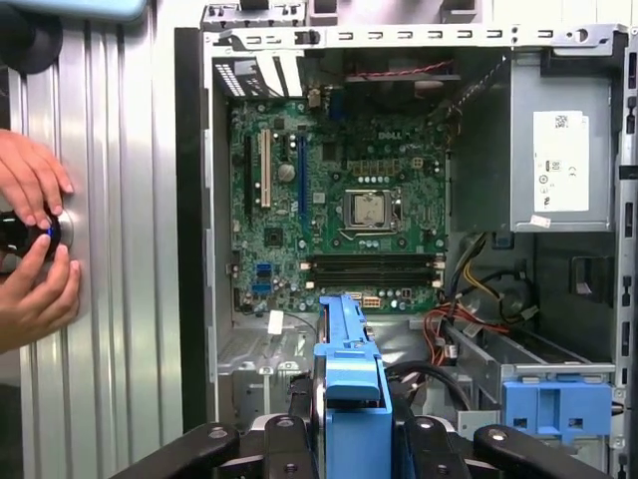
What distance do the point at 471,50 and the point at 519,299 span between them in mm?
291

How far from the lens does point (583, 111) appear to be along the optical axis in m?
0.30

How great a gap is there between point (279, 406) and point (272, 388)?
16 mm

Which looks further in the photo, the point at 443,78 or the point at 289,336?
the point at 289,336

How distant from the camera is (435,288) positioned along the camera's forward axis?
45.3 centimetres

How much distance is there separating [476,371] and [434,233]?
0.505ft

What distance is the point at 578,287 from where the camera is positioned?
314mm

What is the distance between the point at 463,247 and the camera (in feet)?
1.51

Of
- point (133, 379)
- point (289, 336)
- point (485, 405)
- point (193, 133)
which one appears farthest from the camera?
point (133, 379)

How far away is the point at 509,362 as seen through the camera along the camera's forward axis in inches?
15.27

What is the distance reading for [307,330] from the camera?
0.44m

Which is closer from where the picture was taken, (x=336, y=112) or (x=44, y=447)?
(x=336, y=112)

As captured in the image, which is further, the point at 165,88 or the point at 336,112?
the point at 165,88

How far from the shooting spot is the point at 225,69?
36.3 centimetres

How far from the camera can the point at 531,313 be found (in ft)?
1.46

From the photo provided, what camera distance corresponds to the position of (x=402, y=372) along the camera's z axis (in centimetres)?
41.6

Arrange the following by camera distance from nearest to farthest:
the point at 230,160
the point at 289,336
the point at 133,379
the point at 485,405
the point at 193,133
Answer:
the point at 193,133, the point at 485,405, the point at 289,336, the point at 230,160, the point at 133,379

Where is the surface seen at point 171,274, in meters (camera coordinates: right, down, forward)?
(-0.178, 0.037, 0.477)

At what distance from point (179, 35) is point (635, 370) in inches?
16.97

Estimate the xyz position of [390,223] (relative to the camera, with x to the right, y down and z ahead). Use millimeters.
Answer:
(81, -24, 448)

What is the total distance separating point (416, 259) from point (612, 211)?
0.629 ft

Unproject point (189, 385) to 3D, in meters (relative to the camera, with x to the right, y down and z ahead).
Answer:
(-0.099, 0.109, 0.302)

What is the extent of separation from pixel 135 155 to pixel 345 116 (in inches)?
10.07
